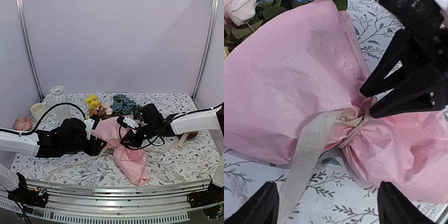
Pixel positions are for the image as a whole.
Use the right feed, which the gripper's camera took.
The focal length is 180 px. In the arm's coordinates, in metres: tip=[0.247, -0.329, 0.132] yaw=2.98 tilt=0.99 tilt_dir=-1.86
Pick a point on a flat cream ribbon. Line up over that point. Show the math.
Flat cream ribbon: at (305, 150)
Going straight down, the gripper lands at: (309, 193)
Error right in the picture ≈ -0.010 m
Error up in the picture ≈ 0.039 m
Picture right, in the arm's axes = (cos(yaw), sin(yaw)) = (cos(2.98), sin(2.98)) = (-0.987, 0.161)
Picture up, in the arm's axes = (-sin(yaw), cos(yaw)) = (-0.161, -0.987)
Move = error right × picture right + error up × picture up = -0.010 × (-0.987, 0.161) + 0.039 × (-0.161, -0.987) = (0.004, -0.040) m
Target = tip + move = (0.247, -0.329) + (0.004, -0.040) = (0.251, -0.369) m
Distance to move = √(0.004² + (-0.040)²) = 0.040 m
Already lined up (within 0.02 m)? 0.040 ≥ 0.02, so no
